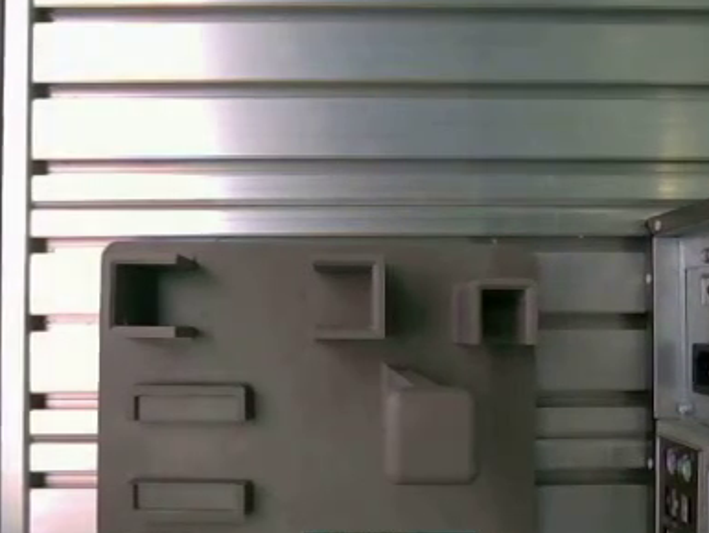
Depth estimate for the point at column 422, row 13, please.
0.386 m
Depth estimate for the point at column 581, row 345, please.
0.374 m
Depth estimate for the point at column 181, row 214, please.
0.377 m
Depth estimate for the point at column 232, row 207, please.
0.378 m
